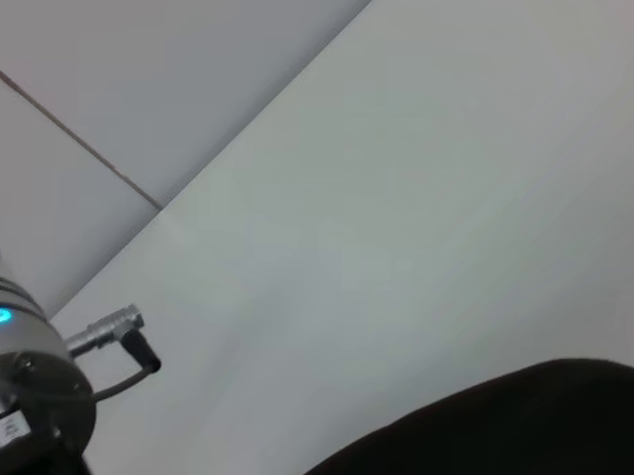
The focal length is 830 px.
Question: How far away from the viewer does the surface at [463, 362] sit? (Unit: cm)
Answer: 49.8 cm

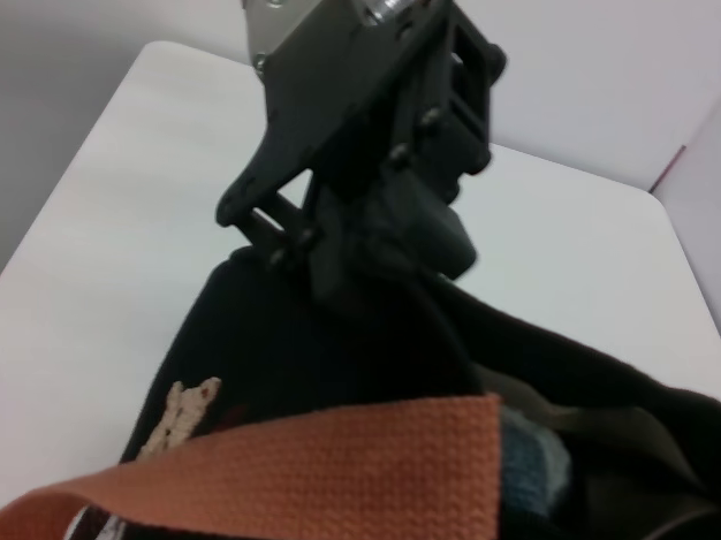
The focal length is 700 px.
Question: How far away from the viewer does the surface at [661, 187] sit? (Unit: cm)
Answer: 80.0 cm

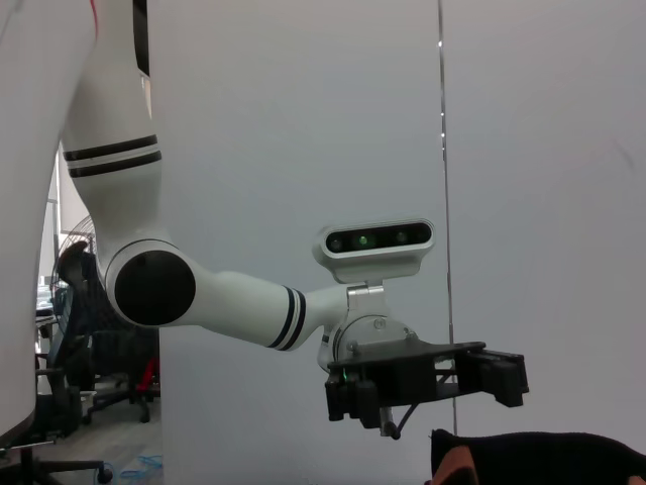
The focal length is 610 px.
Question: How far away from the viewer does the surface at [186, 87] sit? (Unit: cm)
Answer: 83.3 cm

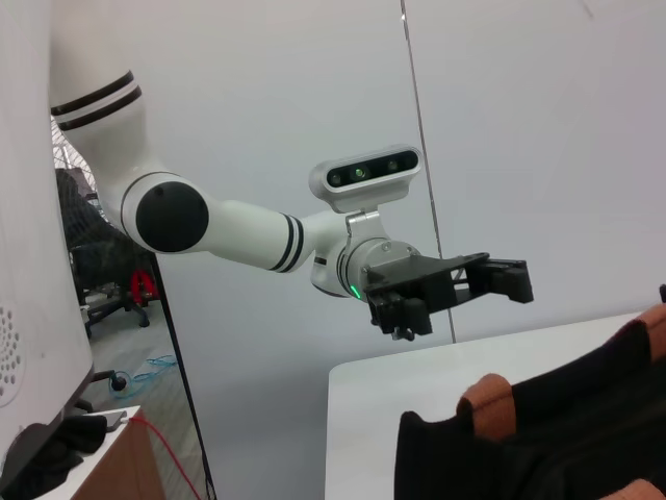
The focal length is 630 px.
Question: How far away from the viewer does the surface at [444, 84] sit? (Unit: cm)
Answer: 83.5 cm

